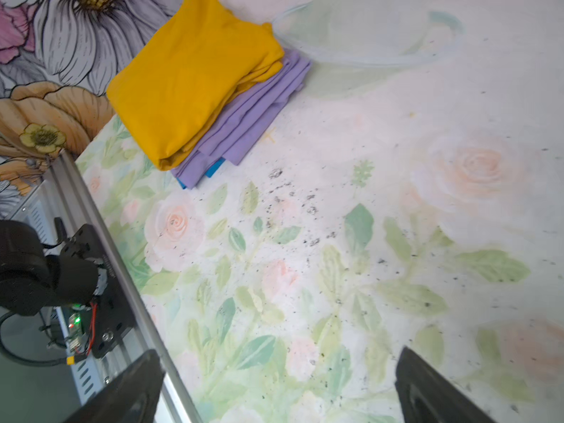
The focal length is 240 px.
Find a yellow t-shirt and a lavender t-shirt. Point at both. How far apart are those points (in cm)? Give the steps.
Yellow t-shirt: pixel (190, 81), depth ≈ 29.2 cm
Lavender t-shirt: pixel (250, 115), depth ≈ 31.9 cm
Difference in the image plane ≈ 7.4 cm
Depth difference = 31.9 - 29.2 = 2.7 cm
Total distance = √(difference in the image plane² + depth difference²) = √(7.4² + 2.7²) = 7.9 cm
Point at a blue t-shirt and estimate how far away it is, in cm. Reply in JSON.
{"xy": [214, 168], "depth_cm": 34.3}
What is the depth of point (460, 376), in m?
0.199
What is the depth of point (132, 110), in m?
0.314
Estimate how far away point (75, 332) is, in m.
0.341
